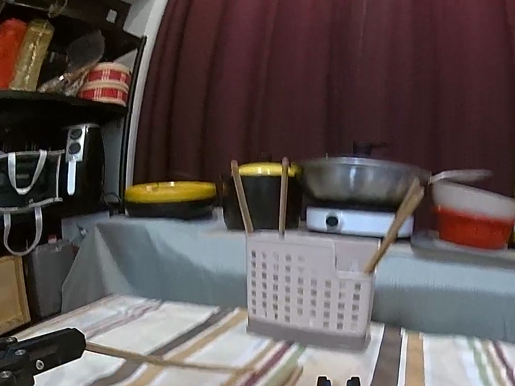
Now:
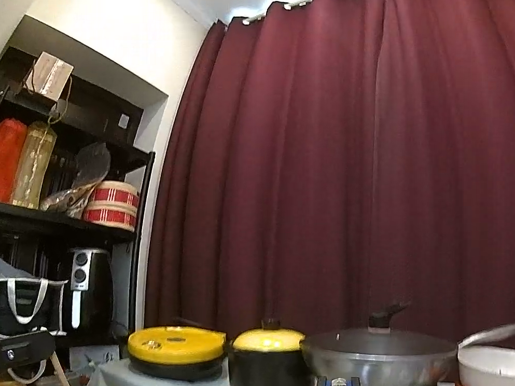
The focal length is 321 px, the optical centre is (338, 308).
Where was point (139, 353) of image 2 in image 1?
[136, 197]
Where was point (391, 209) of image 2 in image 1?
[374, 75]
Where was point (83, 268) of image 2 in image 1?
[78, 141]
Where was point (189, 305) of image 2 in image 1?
[177, 168]
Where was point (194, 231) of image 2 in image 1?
[184, 101]
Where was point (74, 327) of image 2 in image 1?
[70, 194]
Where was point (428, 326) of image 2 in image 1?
hidden
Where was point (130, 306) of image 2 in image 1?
[121, 174]
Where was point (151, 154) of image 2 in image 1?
[142, 38]
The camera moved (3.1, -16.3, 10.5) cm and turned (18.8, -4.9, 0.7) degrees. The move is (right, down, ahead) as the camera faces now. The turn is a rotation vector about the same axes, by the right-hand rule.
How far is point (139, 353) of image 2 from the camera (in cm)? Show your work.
In image 1: (136, 197)
Lens distortion: too large to triangulate
Estimated depth ≈ 71.6 cm
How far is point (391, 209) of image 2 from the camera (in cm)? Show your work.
In image 1: (374, 75)
Lens distortion: too large to triangulate
Estimated depth ≈ 96.2 cm
